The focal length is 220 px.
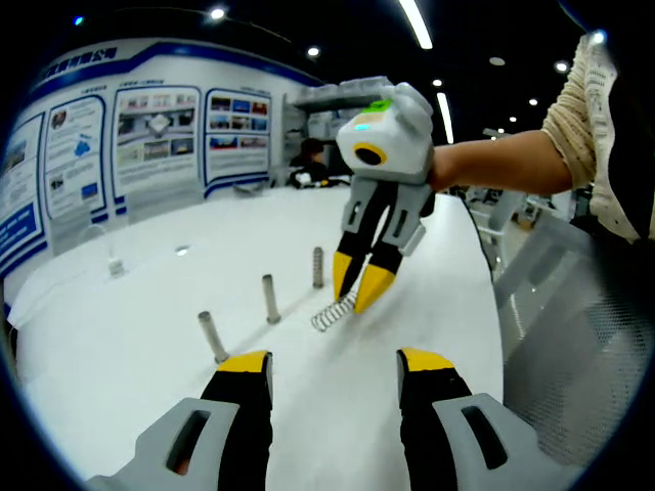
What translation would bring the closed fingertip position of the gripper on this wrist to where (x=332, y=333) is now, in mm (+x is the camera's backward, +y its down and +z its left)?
(-102, 29, 2)

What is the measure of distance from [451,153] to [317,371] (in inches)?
9.88

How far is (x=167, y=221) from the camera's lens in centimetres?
64.4

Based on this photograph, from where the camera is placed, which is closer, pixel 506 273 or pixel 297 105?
pixel 506 273

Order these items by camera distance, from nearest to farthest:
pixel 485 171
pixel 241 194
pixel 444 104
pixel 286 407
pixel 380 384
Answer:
pixel 286 407 < pixel 380 384 < pixel 485 171 < pixel 241 194 < pixel 444 104

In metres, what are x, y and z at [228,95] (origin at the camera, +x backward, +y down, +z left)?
(-1.739, -1.708, 1.120)

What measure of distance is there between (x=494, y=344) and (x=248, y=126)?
2747 millimetres

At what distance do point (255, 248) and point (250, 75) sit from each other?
264.1 centimetres

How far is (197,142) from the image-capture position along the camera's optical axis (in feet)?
5.496

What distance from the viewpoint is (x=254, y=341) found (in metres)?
0.200

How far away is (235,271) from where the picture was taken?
330 mm

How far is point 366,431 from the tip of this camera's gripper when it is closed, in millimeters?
77

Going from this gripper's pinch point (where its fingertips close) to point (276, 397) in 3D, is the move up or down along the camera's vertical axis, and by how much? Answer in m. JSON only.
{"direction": "down", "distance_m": 0.060}

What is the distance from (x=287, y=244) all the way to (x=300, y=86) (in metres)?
3.215

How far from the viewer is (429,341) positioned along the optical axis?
201mm

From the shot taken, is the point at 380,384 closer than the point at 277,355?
Yes

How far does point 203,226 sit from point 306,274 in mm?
433

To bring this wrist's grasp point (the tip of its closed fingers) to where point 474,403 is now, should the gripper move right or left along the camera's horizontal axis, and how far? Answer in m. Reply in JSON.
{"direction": "right", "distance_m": 0.045}

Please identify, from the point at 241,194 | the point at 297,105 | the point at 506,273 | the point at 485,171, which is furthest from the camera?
the point at 297,105

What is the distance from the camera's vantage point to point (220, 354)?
0.534ft

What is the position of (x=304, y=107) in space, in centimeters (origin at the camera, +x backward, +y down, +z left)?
(-260.3, -204.4, 37.3)

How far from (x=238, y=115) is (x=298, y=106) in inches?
39.24

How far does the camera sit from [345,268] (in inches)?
7.76

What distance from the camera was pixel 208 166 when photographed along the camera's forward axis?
6.160 ft

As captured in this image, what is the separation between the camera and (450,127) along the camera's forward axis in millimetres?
3719

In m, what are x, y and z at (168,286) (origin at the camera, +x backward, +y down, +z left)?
(-0.271, 0.057, 0.258)

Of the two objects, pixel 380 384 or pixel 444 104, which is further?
pixel 444 104
